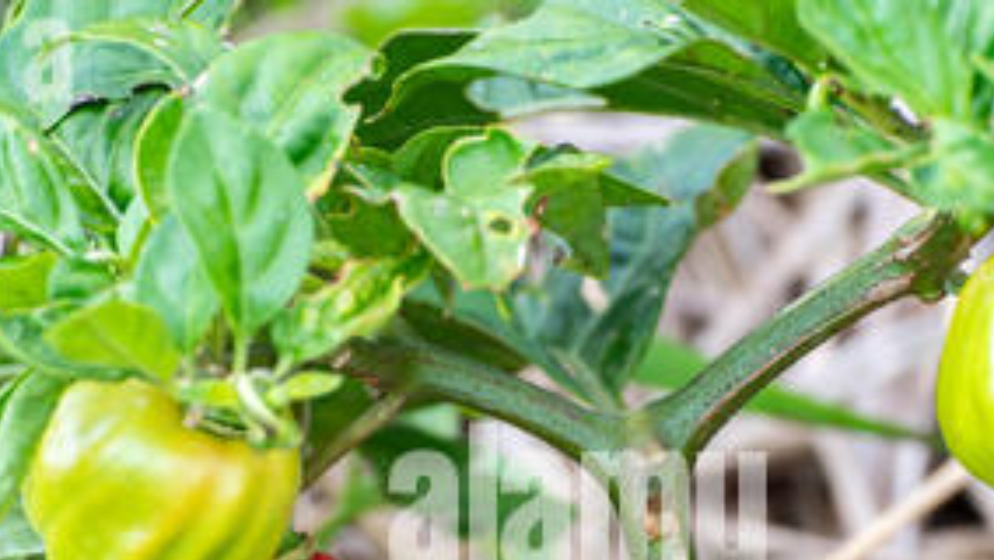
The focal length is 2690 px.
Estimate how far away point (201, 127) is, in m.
0.385
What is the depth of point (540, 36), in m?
0.427
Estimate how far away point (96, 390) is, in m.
0.403
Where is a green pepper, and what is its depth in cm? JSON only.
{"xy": [152, 502], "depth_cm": 40.2}
